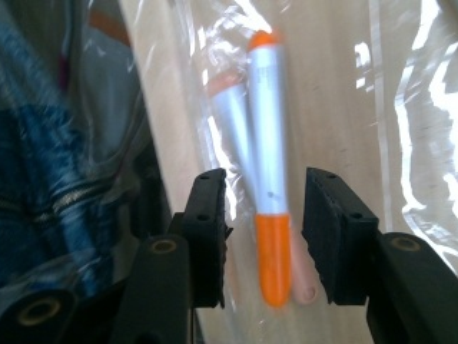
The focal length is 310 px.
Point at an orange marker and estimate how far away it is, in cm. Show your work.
Position in the image: (265, 53)
Opposite edges: (263, 31), (277, 305)
Apparent size = √((277 - 263)² + (305 - 31)²) = 274 px
Real size ≈ 15.0 cm
Depth = focal length · real size / apparent size = 310 · 15.0 / 274 = 17.0 cm
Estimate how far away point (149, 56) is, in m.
0.177
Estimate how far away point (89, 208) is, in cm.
22.7
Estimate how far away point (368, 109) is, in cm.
16.4
